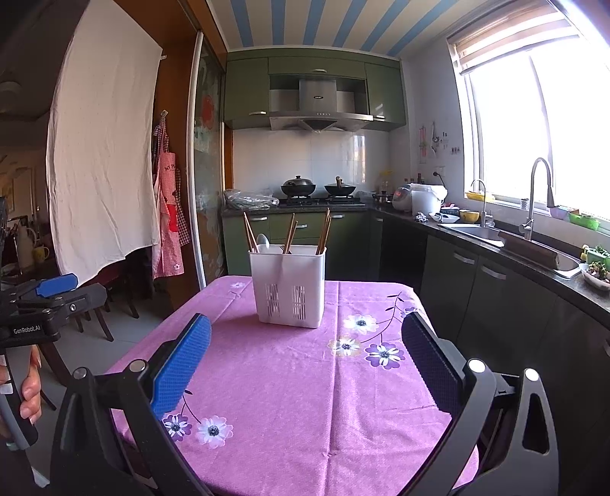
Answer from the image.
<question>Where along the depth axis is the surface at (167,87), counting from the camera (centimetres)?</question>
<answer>Approximately 108.7 cm</answer>
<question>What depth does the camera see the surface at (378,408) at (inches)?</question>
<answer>Approximately 10.2 in</answer>
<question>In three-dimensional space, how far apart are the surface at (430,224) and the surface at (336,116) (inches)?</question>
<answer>Approximately 52.0 in</answer>
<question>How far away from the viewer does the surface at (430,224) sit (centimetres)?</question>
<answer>Approximately 113.7 cm</answer>
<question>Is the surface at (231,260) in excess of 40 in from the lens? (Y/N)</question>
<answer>Y</answer>
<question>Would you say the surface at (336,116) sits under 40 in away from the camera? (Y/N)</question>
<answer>N</answer>
